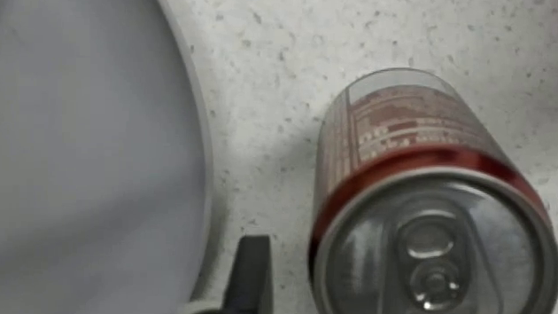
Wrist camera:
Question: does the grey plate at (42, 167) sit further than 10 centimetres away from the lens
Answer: yes

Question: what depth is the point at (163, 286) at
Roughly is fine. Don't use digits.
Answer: twenty-five centimetres

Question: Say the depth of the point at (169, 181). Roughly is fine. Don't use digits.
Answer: twenty-four centimetres

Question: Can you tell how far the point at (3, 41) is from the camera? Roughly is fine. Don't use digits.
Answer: twenty-three centimetres

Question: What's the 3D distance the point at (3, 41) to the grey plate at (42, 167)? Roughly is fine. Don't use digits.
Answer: five centimetres

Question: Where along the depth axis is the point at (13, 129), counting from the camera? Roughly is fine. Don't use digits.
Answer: twenty-four centimetres

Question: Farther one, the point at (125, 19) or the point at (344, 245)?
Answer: the point at (125, 19)

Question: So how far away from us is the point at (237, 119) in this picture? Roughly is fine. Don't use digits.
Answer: twenty-four centimetres

